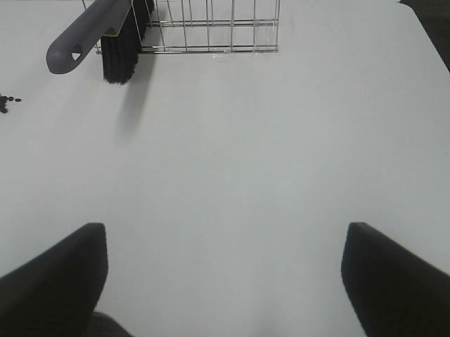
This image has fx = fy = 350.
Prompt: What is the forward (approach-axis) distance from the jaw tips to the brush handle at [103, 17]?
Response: 37.4 cm

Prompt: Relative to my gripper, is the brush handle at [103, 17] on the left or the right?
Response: left

